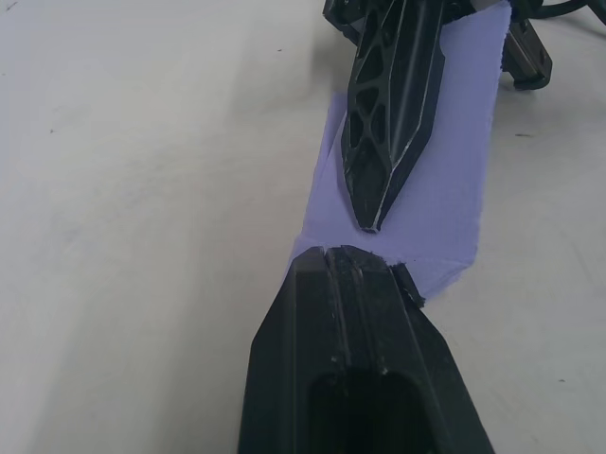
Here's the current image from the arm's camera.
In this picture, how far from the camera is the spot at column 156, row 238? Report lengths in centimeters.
12.9 cm
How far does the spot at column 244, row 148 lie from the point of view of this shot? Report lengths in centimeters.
15.1 cm
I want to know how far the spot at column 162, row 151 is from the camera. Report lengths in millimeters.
154 mm
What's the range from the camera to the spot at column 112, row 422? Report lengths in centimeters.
9.6 cm
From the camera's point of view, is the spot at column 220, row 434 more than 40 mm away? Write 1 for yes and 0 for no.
1
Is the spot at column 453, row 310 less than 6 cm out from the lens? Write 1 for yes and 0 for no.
0
